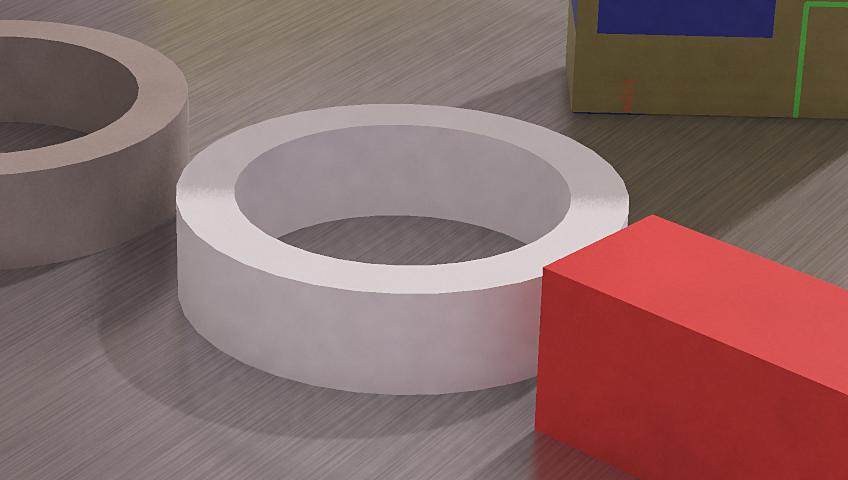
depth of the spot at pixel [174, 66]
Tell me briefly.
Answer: It's roughly 0.612 m from the lens.
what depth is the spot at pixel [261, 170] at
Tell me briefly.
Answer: The spot at pixel [261, 170] sits about 0.566 m away.
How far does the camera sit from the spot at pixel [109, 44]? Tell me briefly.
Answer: The depth is 0.624 m.
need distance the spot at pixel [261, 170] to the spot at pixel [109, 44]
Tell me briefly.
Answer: It comes to 0.080 m.
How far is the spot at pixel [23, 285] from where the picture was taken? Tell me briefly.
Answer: Around 0.553 m.
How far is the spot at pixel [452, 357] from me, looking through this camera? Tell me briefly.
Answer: The depth is 0.510 m.
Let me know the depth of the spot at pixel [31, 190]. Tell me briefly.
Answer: Depth: 0.554 m.
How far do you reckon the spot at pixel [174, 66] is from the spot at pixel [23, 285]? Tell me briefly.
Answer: About 0.084 m apart.
